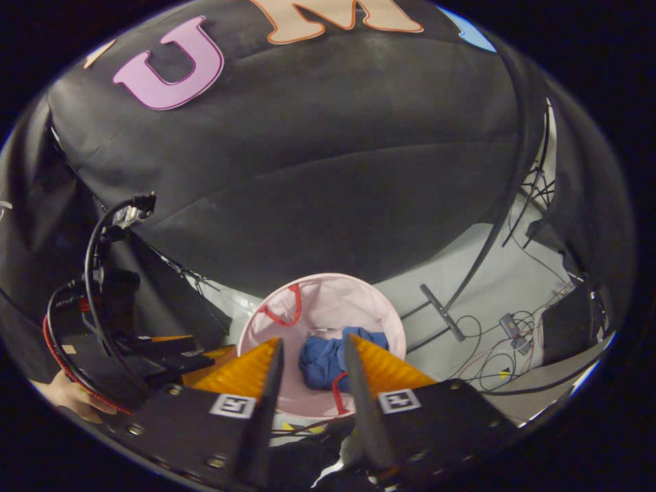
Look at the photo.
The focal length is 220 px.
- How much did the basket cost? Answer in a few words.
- Can't tell from the photo.
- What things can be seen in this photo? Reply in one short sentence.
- There is a pink basket with blue cloth in it, orange gripper fingers, large letters on a black backdrop, cables and part of a hand.
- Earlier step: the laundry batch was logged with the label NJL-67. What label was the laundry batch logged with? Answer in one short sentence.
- The laundry batch was logged with the label NJL-67.
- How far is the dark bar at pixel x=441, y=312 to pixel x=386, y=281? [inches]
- Best guess: 12.3 inches.
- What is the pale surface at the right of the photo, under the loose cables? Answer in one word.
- Floor
